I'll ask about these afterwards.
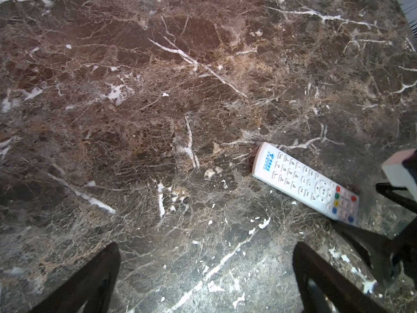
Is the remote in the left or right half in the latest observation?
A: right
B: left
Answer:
A
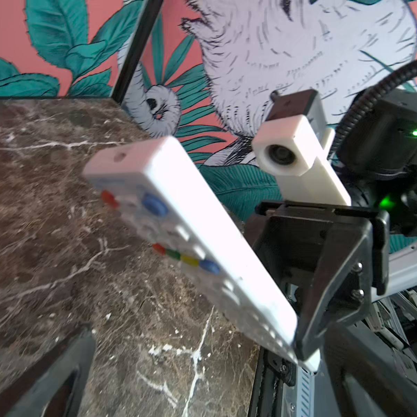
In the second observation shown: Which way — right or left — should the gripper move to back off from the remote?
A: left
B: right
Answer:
B
